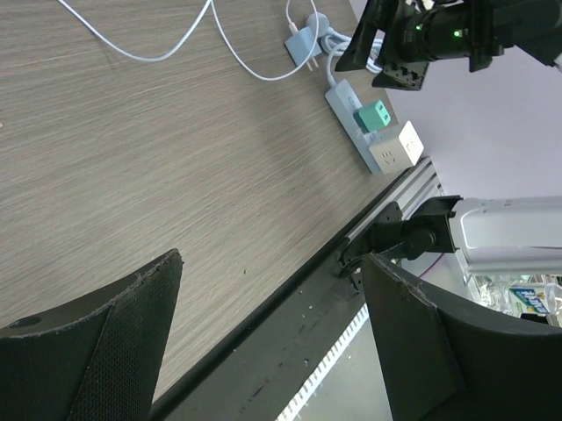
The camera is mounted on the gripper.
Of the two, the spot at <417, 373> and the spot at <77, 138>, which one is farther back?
Comparing the spot at <417, 373> with the spot at <77, 138>, the object at greater depth is the spot at <77, 138>.

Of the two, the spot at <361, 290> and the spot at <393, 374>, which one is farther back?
Comparing the spot at <361, 290> with the spot at <393, 374>, the object at greater depth is the spot at <361, 290>.

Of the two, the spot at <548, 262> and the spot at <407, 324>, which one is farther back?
Comparing the spot at <548, 262> with the spot at <407, 324>, the object at greater depth is the spot at <548, 262>.

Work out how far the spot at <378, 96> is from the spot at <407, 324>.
Going straight from the spot at <378, 96> to the spot at <407, 324> covers 672 mm.

